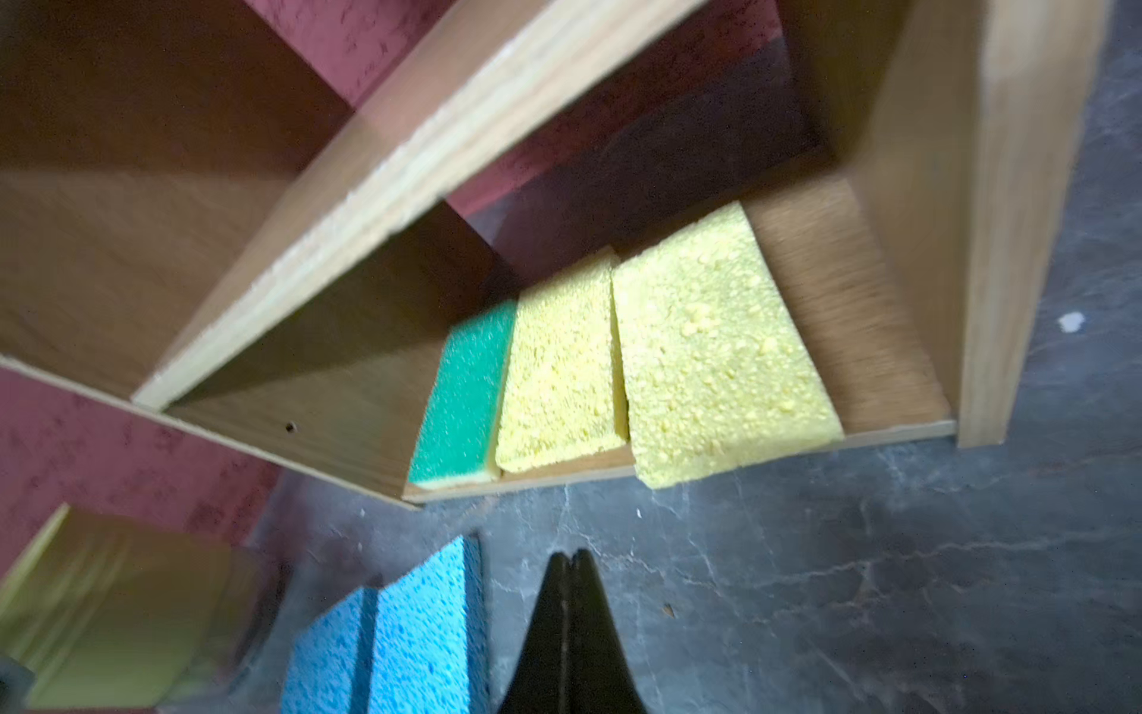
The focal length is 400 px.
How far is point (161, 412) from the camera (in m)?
0.194
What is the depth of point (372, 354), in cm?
28.6
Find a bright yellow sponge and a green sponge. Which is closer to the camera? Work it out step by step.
Bright yellow sponge: pixel (731, 405), depth ≈ 15.5 cm
Green sponge: pixel (454, 459), depth ≈ 23.7 cm
Comparison: 15.5 < 23.7
Answer: bright yellow sponge
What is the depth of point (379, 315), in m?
0.299
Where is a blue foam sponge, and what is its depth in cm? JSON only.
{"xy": [394, 653], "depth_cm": 22.8}
